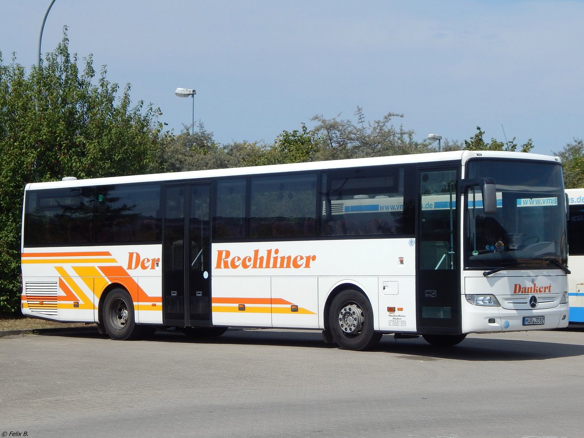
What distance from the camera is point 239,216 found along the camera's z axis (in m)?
16.3

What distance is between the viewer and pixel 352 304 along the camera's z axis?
14.9m

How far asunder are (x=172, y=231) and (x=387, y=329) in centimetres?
528

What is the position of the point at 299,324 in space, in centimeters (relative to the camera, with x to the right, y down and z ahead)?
(13, 195, 1547)

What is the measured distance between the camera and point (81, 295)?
18609mm

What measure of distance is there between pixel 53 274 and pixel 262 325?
5686mm

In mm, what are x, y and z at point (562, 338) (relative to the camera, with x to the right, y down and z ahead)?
(5864, 2602, 18219)

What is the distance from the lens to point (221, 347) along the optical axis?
1648 cm

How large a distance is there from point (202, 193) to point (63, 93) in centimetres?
757

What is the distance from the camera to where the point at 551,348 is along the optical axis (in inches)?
623

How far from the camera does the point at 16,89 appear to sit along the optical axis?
2184 cm

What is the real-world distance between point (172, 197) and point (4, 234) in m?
6.15

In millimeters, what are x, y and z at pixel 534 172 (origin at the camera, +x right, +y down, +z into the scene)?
(4070, -781, 14117)

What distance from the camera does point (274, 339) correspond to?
18.5 m

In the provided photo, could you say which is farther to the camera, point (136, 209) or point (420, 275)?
point (136, 209)

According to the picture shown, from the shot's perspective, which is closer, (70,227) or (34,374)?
(34,374)

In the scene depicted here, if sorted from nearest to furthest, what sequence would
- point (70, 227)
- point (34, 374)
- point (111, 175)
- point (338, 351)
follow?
point (34, 374)
point (338, 351)
point (70, 227)
point (111, 175)

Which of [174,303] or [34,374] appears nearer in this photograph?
[34,374]

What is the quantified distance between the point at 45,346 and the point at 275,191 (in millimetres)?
5556

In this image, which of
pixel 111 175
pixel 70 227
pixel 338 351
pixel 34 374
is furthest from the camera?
pixel 111 175

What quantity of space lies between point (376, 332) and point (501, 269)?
2.65 m

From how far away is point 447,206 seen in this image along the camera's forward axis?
13672mm

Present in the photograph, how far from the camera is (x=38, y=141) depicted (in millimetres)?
21734
